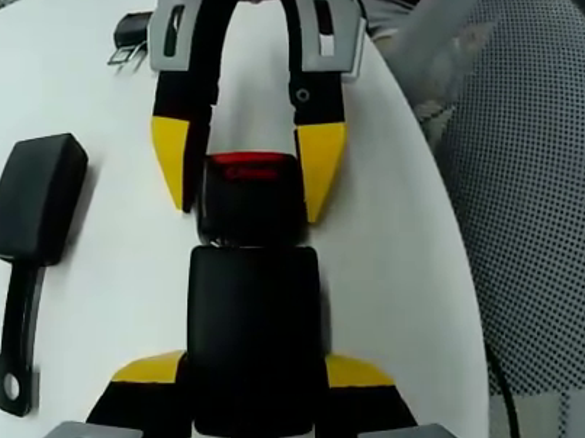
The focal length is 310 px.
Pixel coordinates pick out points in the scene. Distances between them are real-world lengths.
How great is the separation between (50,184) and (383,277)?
0.580 feet

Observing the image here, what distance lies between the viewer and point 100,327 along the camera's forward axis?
0.382ft

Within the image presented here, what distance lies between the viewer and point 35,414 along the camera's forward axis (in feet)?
0.283

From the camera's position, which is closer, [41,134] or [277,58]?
[41,134]

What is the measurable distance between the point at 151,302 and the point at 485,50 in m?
0.273

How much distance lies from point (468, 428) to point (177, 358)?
5.72 inches

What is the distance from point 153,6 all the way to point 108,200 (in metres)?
0.288

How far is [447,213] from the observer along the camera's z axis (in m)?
0.171

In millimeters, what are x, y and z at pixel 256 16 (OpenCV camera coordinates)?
(-31, -210, 268)

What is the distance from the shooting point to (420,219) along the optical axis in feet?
0.545

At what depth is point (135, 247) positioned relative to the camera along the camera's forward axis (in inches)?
5.44

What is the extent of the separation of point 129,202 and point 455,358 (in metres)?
0.191

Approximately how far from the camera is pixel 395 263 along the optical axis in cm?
15.1

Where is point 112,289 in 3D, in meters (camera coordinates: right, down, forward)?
(-0.085, 0.035, 0.126)

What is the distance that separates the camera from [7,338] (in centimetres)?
9.6

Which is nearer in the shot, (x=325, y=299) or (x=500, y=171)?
(x=325, y=299)

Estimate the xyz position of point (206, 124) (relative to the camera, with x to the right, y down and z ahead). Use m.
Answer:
(-0.042, -0.047, 0.143)

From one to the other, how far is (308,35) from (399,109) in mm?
125

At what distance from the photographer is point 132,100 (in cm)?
18.9

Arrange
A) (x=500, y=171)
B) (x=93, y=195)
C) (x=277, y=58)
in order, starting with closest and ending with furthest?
(x=93, y=195) → (x=500, y=171) → (x=277, y=58)

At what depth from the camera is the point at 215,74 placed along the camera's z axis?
0.136 metres

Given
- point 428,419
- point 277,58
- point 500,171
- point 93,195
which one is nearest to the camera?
point 428,419

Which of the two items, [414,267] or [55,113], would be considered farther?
[55,113]
